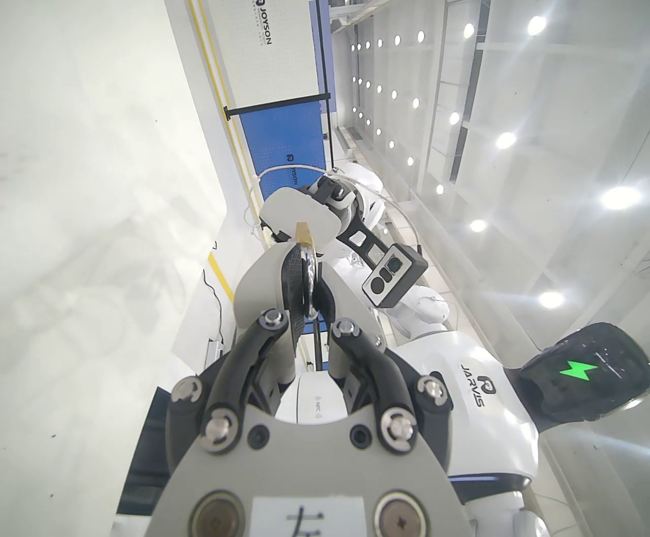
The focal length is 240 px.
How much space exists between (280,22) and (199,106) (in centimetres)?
109.2

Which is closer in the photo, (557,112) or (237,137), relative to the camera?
(237,137)

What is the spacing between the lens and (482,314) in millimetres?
8081

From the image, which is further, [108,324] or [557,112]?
[557,112]

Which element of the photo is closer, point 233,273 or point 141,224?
point 141,224

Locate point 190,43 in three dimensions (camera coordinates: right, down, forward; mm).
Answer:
(-1148, -2065, 2077)

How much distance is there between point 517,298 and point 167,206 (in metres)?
9.35

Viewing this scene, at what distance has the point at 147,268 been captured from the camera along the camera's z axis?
0.33m

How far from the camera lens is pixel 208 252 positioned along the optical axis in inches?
20.85

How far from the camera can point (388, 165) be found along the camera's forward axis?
1111.7 centimetres

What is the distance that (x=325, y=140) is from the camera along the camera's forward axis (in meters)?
3.15

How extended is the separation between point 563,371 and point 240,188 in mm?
3252

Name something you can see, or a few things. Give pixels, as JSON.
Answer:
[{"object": "shackle", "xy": [308, 265]}]

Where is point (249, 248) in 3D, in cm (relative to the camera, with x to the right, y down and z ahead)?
(-85.4, -26.7, 312.0)

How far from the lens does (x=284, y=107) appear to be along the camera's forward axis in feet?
8.75

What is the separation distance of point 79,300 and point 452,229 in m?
10.44

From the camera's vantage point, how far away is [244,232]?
303.8 centimetres

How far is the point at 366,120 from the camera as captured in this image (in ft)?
38.37
